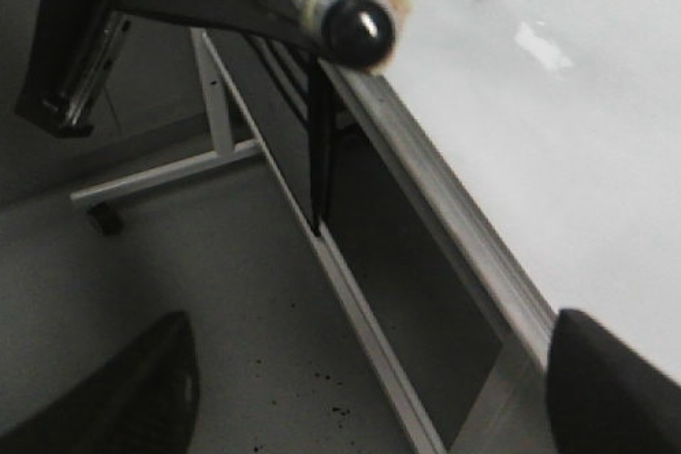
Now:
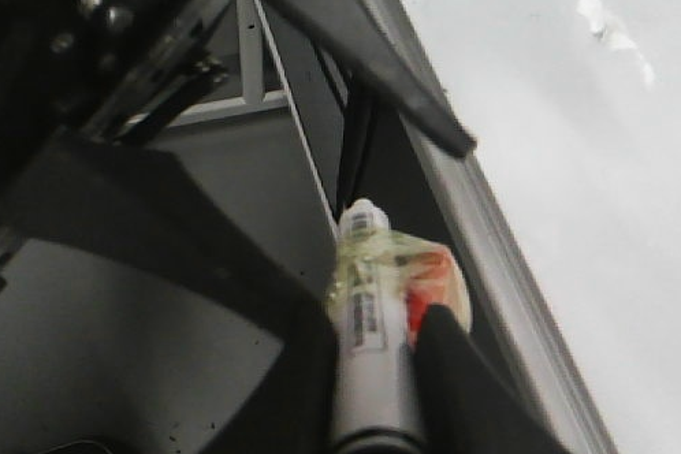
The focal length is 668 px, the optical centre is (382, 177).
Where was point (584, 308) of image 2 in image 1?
[494, 196]
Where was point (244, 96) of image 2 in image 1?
[215, 150]
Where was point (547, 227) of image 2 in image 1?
[461, 146]
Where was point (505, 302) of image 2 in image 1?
[438, 208]
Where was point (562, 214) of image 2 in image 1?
[470, 133]
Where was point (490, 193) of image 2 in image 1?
[417, 132]
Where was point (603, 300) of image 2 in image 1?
[506, 186]
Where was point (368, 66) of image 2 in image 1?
moved
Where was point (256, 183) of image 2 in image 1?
[238, 230]
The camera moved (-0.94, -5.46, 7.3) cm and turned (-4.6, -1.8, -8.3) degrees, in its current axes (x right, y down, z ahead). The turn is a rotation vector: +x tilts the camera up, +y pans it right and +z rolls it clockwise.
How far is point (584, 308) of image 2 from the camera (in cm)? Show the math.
Same point in image 1: (494, 196)
Lens distortion: small
With the camera's turn undone = (494, 196) rotated by (4.6, 1.8, 8.3) degrees = (516, 160)
Parallax in y = 160 - 308 = -148 px
Pixels from centre = 160 - 177 = -17 px
Depth = (focal length * move down - pixels from centre * move ahead) / parallax = (668 * (-5.46) - (-17) * 7.3) / (-148) = (-3647.28 - (-124.1)) / (-148) = -3523.18 / (-148) = 23.8 cm
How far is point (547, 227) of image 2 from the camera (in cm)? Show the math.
Same point in image 1: (461, 146)
Lens distortion: small
With the camera's turn undone = (461, 146) rotated by (4.6, 1.8, 8.3) degrees = (490, 105)
Parallax in y = 105 - 227 = -122 px
Pixels from centre = 105 - 177 = -72 px
Depth = (focal length * move down - pixels from centre * move ahead) / parallax = (668 * (-5.46) - (-72) * 7.3) / (-122) = (-3647.28 - (-525.6)) / (-122) = -3121.68 / (-122) = 25.6 cm
